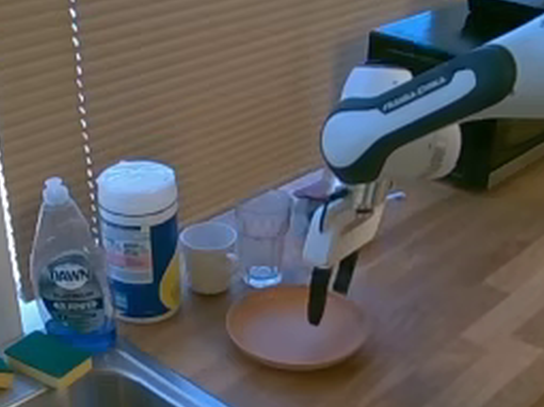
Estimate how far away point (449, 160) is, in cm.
102.6
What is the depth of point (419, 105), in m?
0.904
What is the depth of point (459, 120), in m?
0.887
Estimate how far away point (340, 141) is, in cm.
97.4
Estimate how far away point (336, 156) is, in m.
0.983
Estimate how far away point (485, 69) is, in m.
0.847
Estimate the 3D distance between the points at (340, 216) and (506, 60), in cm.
30.6
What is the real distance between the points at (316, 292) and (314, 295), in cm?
0.5
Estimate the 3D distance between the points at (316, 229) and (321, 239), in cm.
1.5
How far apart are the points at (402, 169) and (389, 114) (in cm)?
8.7
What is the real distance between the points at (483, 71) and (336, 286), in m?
0.460
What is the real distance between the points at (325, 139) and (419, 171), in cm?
12.0
